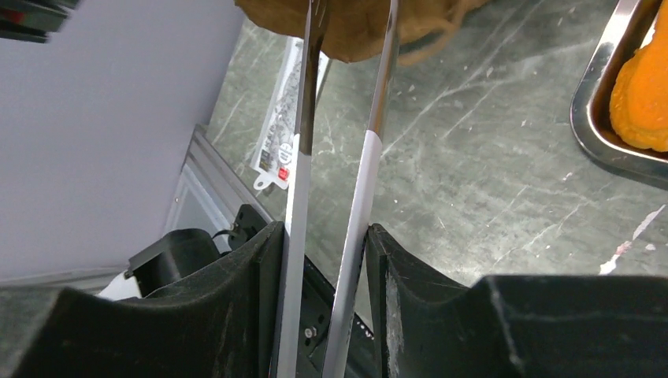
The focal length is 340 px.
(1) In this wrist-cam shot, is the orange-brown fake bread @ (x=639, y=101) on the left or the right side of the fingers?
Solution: Right
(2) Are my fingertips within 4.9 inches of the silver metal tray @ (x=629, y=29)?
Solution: No
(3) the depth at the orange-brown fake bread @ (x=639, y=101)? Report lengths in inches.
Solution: ~7.2 inches
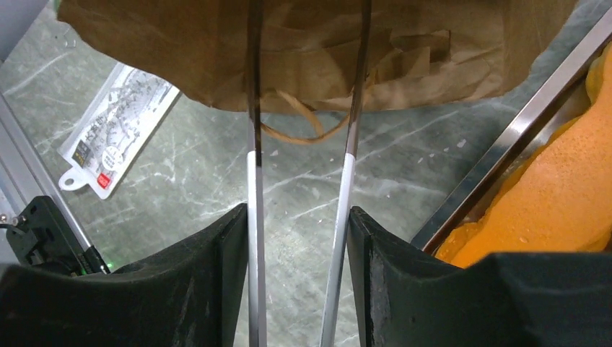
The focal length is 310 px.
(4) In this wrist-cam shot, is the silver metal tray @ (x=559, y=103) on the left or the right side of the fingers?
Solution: Right
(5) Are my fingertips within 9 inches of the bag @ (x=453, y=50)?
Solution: Yes
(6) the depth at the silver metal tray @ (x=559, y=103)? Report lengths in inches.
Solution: ~8.1 inches
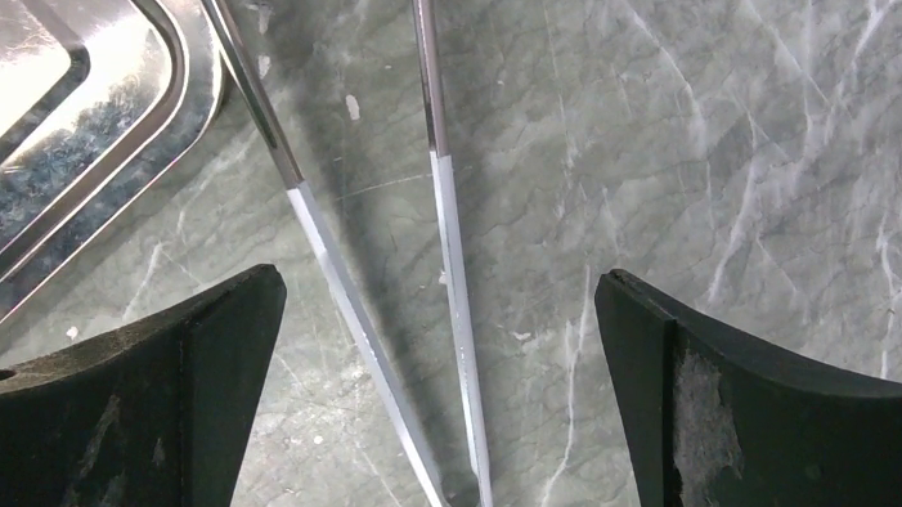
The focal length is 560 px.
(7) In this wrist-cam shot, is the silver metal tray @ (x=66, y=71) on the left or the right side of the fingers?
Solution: Left
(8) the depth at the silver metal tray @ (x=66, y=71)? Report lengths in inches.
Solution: ~7.1 inches
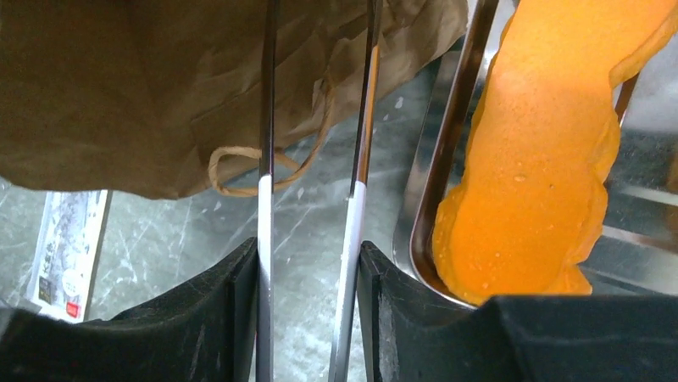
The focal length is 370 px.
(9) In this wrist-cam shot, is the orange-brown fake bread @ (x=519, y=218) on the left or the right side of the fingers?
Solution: Right
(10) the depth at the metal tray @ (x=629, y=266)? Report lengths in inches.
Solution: ~6.8 inches
